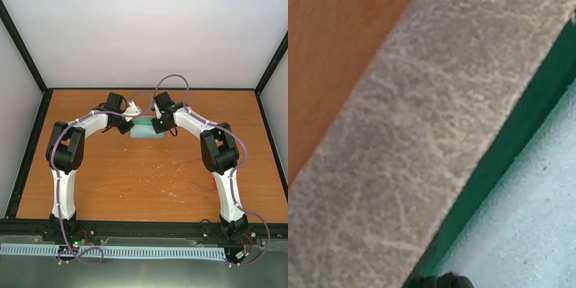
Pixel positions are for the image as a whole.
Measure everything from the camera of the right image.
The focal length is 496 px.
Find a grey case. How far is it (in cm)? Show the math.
Pixel: (445, 77)
Edges: (382, 47), (501, 122)
Apparent size = sqrt((501 - 382)^2 + (122 - 47)^2) = 141 px
Physical size ≈ 1.6 cm
Distance = focal length * physical size / apparent size = 496 * 1.6 / 141 = 5.6 cm
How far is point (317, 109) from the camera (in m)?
0.144
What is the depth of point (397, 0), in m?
0.147
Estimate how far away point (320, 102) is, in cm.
14.4
